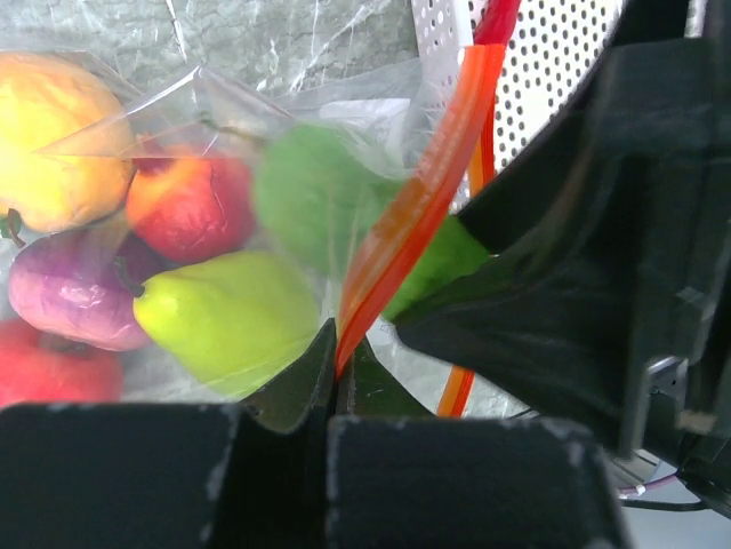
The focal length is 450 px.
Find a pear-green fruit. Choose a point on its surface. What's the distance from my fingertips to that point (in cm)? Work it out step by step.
Where the fingertips would meet: at (346, 330), depth ≈ 14.9 cm
Pear-green fruit: at (234, 315), depth ≈ 20.7 cm
Forward = object depth − fingertip depth = 20.7 − 14.9 = 5.8 cm
Right of the fingertips ≈ -5.4 cm
Down from the fingertips ≈ 0.0 cm
Distance = √(forward² + right² + down²) = √(5.8² + (-5.4)² + 0.0²) = 7.9 cm
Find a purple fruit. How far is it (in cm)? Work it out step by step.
Position in the image: (66, 291)
Opposite edges: (74, 340), (93, 229)
Span in pixels = √((93 − 74)² + (340 − 229)²) = 113 px
Physical span ≈ 5.8 cm
Depth = focal length × physical span ÷ span in pixels = 450 × 5.8 ÷ 113 = 23.1 cm
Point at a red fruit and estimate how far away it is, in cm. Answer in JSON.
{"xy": [39, 372], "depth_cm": 21.2}
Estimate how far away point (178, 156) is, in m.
0.240
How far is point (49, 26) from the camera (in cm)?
23.2
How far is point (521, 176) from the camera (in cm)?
14.4
